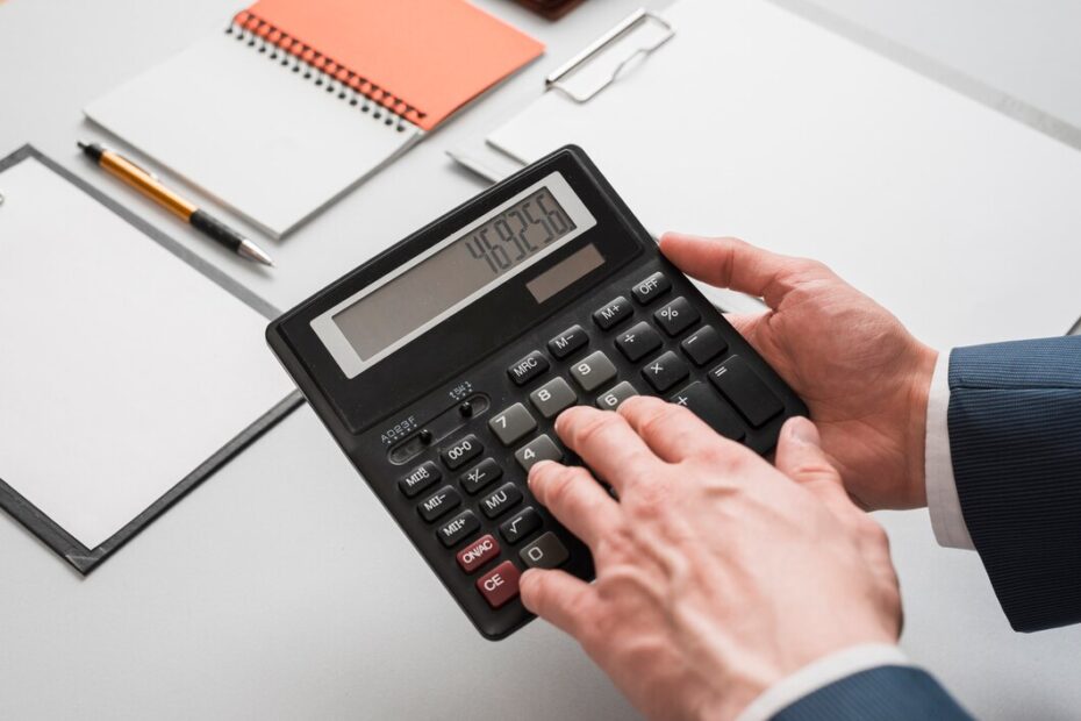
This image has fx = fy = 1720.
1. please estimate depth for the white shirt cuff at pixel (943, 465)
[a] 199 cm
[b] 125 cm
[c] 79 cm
[c] 79 cm
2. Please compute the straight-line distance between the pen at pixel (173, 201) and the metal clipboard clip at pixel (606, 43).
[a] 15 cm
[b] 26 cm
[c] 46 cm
[b] 26 cm
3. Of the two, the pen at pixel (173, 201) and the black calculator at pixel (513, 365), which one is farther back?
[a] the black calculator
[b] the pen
[b] the pen
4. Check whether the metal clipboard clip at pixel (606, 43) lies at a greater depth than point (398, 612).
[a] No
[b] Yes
[b] Yes
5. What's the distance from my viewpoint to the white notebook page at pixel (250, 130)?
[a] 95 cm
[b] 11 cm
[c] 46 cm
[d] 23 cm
[a] 95 cm
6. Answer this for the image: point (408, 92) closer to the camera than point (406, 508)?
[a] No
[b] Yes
[a] No
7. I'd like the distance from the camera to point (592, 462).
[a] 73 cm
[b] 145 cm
[a] 73 cm
